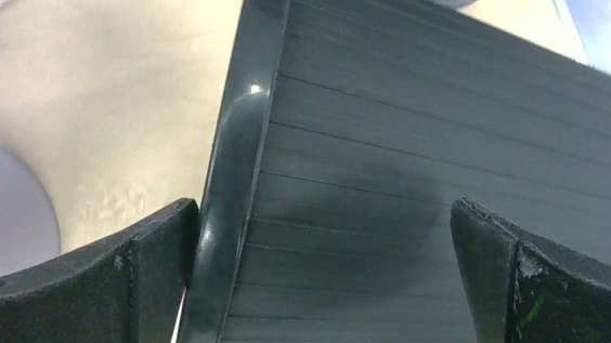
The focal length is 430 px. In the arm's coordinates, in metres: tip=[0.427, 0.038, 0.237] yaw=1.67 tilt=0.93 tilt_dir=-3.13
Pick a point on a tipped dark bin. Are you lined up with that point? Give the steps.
Tipped dark bin: at (406, 177)
Spot straight below the gripper: (320, 205)
Offset right in the picture ≈ 0.036 m
Offset up in the picture ≈ 0.010 m
Picture right, in the arm's axes = (cos(yaw), sin(yaw)) = (cos(1.67), sin(1.67)) = (-0.099, 0.995)
Picture up, in the arm's axes = (-sin(yaw), cos(yaw)) = (-0.995, -0.099)
Move = offset right · picture right + offset up · picture up = 0.036 · (-0.099, 0.995) + 0.010 · (-0.995, -0.099) = (-0.014, 0.035) m
Goal = tip + move = (0.427, 0.038) + (-0.014, 0.035) = (0.413, 0.073) m
Distance to move = √((-0.014)² + 0.035²) = 0.038 m
Lined up (within 0.02 m)? 0.038 ≥ 0.02, so no
